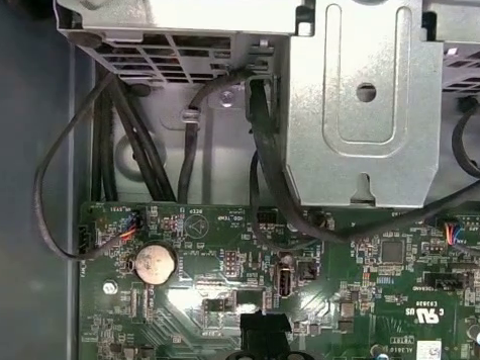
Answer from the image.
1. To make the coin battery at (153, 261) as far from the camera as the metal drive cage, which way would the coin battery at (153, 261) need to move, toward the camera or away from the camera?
toward the camera
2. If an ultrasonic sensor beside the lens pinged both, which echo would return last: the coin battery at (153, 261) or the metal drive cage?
the coin battery
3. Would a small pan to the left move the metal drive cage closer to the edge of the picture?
yes
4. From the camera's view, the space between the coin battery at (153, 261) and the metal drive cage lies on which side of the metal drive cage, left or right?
left
